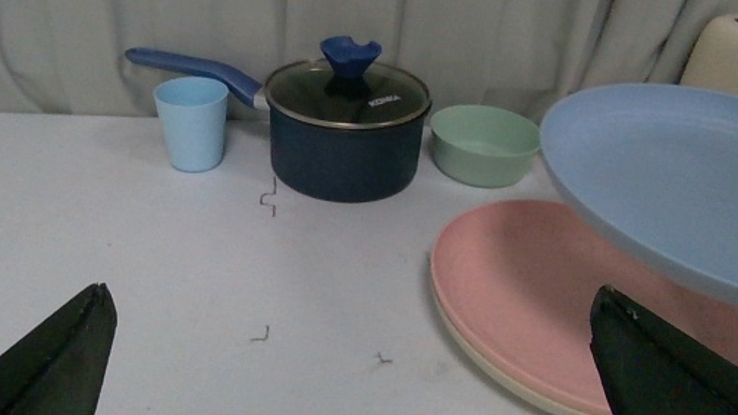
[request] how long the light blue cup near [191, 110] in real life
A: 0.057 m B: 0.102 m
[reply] B
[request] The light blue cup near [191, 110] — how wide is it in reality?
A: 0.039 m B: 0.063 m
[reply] B
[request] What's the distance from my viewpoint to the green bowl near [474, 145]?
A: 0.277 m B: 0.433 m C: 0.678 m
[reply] C
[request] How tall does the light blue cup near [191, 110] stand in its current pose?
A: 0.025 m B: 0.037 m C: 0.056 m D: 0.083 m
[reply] D
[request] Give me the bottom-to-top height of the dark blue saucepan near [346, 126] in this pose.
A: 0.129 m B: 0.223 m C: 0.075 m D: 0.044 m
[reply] A
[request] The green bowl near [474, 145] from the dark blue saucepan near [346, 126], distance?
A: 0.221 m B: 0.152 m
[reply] A
